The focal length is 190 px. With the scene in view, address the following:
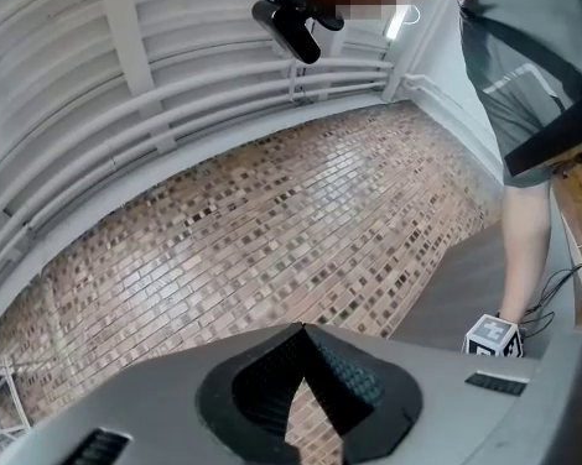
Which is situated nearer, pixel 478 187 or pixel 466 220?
pixel 466 220

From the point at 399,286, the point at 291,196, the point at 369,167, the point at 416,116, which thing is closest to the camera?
the point at 399,286

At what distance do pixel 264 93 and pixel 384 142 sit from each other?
4.605 ft

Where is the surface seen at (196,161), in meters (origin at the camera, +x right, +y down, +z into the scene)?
(-0.773, -0.568, 1.385)

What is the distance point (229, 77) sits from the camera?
109.5 centimetres

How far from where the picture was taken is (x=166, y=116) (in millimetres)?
1104

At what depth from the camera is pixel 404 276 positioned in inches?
42.55

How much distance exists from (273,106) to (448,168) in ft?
7.445

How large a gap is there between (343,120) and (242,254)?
1.961m

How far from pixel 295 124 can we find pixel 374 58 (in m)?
1.773

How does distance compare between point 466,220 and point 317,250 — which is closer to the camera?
point 317,250

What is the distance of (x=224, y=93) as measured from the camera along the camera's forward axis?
1263 millimetres

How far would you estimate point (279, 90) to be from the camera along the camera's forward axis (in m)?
1.602

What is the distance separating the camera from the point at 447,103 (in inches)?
79.31

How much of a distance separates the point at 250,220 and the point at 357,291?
77.4 cm

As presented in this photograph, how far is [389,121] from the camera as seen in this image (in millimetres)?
2170

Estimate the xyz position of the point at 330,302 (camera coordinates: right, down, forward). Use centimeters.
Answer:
(20.7, 38.1, 97.0)

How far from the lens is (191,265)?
995mm

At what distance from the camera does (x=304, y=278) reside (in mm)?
1025

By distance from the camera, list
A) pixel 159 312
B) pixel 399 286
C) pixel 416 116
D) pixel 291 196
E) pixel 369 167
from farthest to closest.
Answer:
pixel 416 116, pixel 369 167, pixel 291 196, pixel 399 286, pixel 159 312

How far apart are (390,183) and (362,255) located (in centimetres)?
82.6

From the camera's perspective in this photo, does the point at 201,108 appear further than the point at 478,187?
No

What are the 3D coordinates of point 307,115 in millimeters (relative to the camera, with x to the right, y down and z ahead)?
(171, -1301, 1860)
